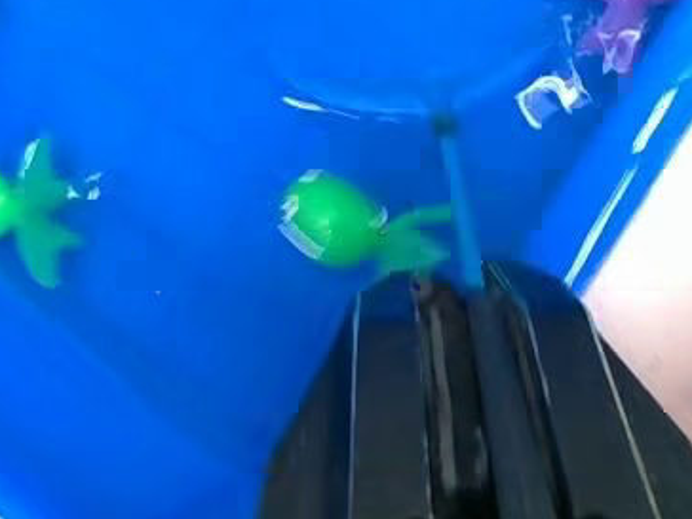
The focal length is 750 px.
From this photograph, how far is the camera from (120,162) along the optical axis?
19.4 cm

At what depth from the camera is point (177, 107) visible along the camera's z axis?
191mm

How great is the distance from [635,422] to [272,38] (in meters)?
0.15

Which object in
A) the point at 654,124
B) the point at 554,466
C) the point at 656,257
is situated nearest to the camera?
the point at 554,466

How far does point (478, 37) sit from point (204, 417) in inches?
4.36

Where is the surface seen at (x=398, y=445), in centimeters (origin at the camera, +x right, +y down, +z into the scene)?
(0.4, 1.5, 6.1)

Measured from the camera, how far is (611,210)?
0.354 ft

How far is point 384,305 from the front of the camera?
75mm

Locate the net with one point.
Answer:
[451, 175]

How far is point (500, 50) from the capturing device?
170mm

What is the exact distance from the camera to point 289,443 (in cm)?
6.5

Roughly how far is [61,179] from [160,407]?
6.4 cm

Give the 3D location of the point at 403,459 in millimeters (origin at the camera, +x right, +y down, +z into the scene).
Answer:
(5, 16, 60)

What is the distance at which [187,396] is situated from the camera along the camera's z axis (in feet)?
0.60

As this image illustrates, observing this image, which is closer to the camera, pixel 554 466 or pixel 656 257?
pixel 554 466

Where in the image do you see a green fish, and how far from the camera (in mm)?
(331, 217), 171 mm

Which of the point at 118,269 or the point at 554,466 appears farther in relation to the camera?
the point at 118,269

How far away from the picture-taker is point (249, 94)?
18.6 centimetres

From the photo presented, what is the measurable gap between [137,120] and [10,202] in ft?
0.12
